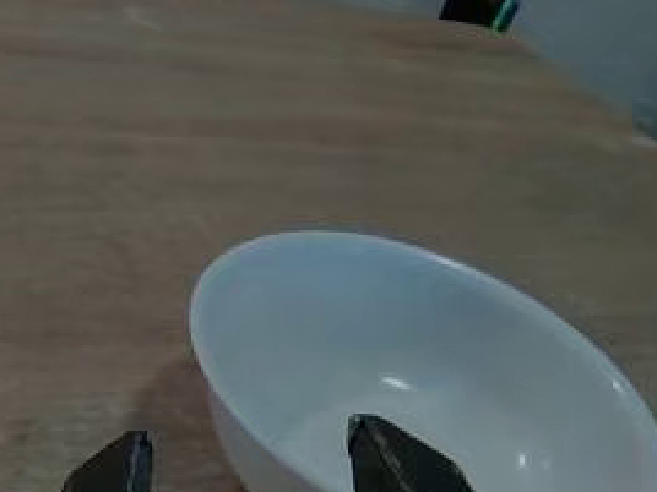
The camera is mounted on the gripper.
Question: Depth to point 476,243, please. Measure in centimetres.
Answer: 49.7

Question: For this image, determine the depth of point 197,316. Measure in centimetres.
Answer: 27.8

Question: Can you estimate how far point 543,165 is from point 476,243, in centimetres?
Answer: 14.9

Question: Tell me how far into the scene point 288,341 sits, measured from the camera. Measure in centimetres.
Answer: 31.3

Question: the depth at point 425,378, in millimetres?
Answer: 345

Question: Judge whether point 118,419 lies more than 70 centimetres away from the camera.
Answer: No

